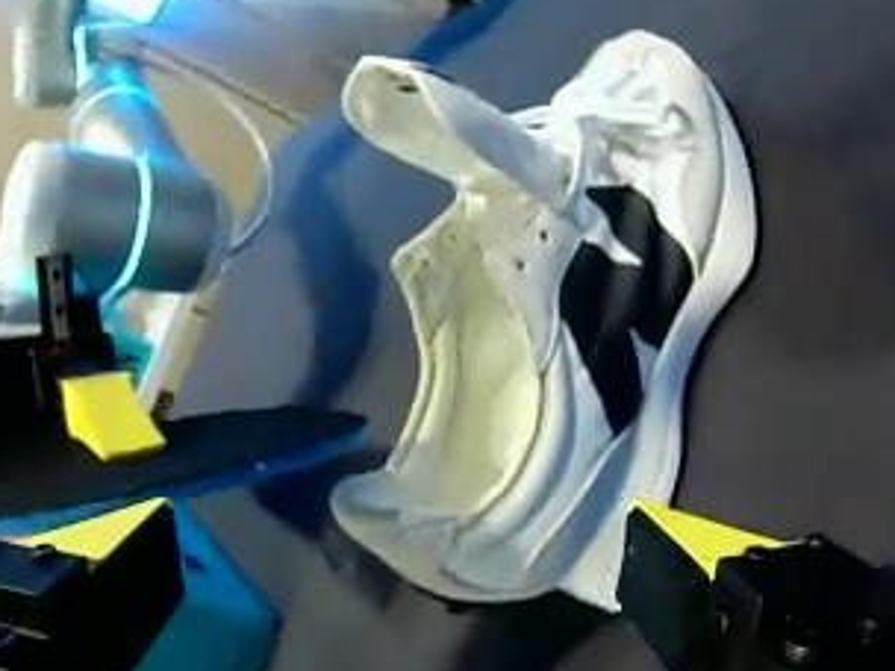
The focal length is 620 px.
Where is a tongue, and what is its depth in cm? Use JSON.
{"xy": [510, 157], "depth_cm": 21.2}
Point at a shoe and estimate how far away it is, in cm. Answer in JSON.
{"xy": [590, 248], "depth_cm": 22.7}
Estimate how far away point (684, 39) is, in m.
0.34
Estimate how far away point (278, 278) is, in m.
0.81
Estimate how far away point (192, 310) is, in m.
1.89
